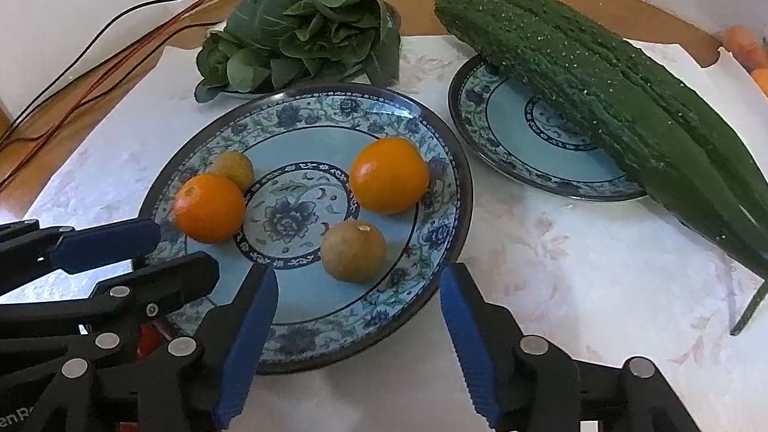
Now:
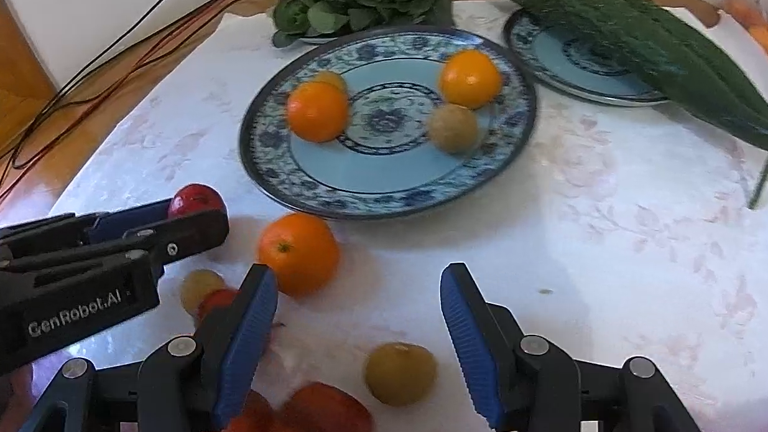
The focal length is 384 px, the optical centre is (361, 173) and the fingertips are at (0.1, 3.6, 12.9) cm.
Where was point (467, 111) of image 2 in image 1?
[377, 223]
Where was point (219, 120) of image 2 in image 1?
[132, 192]
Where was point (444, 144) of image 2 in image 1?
[341, 271]
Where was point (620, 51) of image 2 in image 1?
[595, 130]
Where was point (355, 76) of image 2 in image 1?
[269, 149]
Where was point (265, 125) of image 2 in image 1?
[166, 211]
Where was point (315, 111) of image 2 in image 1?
[204, 213]
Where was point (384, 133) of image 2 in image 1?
[284, 237]
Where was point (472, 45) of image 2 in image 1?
[404, 117]
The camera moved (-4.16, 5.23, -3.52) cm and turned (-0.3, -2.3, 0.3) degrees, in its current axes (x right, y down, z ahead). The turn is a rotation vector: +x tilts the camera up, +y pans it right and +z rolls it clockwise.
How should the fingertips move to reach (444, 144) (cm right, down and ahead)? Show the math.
In image 1: (341, 271)
Lens distortion: small
Corrected for the turn = (341, 271) rotated by (0.3, 2.3, -0.3) degrees = (357, 269)
Disparity in y = 269 - 144 = 125 px
Pixels from centre = 269 - 173 = 96 px
Depth = (focal length * move down - pixels from centre * move ahead) / disparity = (384 * 5.23 - 96 * (-3.52)) / 125 = (2008.32 - (-337.92)) / 125 = 2346.24 / 125 = 18.8 cm
Right of the camera = (x - centre x) * depth / focal length = (444 - 361) * 18.8 / 384 = 4.1 cm
Down from the camera = (y - centre y) * depth / focal length = (144 - 173) * 18.8 / 384 = -1.4 cm
From the fingertips = (right, down, depth) - fingertips = (4.1, -1.4, 18.8) - (0.1, 3.6, 12.9) = (4.0, -5.0, 5.9) cm
Would closing now pinch that exact spot? no
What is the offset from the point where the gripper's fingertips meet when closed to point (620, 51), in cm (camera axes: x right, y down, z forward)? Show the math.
In image 1: (595, 130)
Lens distortion: too large to triangulate
Depth ≈ 18.3 cm
Right of the camera ≈ 15.5 cm
Down from the camera ≈ -7.3 cm
From the fingertips = (right, down, depth) - fingertips = (15.5, -7.3, 18.3) - (0.1, 3.6, 12.9) = (15.4, -10.9, 5.4) cm
Would closing now pinch that exact spot? no
